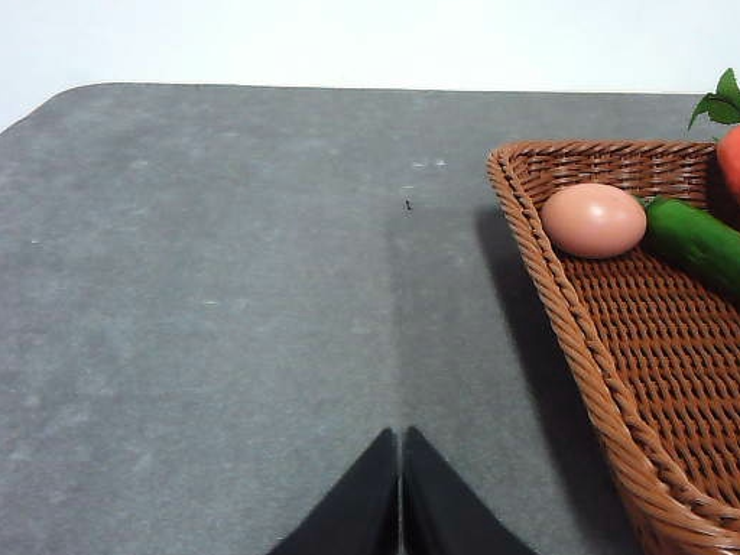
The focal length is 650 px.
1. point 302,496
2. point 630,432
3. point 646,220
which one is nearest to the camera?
point 630,432

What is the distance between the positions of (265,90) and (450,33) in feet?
0.678

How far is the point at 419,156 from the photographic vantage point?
0.562 m

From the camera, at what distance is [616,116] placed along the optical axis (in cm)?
65.6

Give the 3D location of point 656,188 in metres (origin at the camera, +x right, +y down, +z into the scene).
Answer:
(0.186, -0.058, 0.420)

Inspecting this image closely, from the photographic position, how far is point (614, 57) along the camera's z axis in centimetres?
71.0

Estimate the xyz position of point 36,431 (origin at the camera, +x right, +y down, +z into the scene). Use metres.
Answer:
(-0.144, 0.067, 0.292)

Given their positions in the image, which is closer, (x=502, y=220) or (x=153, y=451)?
(x=153, y=451)

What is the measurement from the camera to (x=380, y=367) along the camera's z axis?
0.326 metres

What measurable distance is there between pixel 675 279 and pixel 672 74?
1.469 feet

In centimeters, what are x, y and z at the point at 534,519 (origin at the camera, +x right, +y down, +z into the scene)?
(6.3, 9.3, 24.9)

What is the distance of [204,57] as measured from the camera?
28.06 inches

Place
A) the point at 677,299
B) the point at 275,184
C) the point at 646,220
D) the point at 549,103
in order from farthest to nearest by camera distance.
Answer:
the point at 549,103, the point at 275,184, the point at 646,220, the point at 677,299

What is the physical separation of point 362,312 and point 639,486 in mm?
203

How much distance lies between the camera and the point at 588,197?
0.375 meters

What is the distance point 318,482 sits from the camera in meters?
0.266

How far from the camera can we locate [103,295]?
1.250ft

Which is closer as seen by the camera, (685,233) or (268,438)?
(268,438)

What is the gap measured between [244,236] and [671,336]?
0.882ft

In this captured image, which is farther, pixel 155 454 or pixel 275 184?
pixel 275 184

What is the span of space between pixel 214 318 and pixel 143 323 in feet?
0.121

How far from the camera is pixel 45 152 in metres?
0.565

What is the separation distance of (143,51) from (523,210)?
0.532 metres
